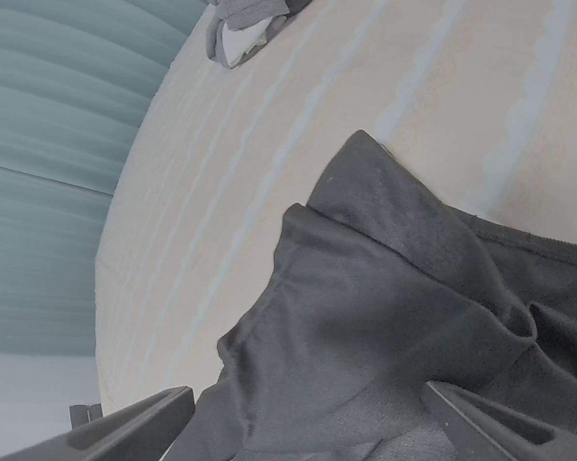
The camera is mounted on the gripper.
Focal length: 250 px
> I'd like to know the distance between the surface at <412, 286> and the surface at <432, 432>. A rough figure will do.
About 3 in.
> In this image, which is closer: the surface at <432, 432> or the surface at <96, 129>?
The surface at <432, 432>.
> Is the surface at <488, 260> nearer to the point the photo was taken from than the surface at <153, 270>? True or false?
True.
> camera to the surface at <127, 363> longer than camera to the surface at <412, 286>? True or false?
True.
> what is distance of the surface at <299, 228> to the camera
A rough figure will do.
About 7 in.
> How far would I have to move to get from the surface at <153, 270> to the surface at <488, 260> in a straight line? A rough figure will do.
About 18 in.
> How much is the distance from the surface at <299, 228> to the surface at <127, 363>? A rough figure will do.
About 21 in.
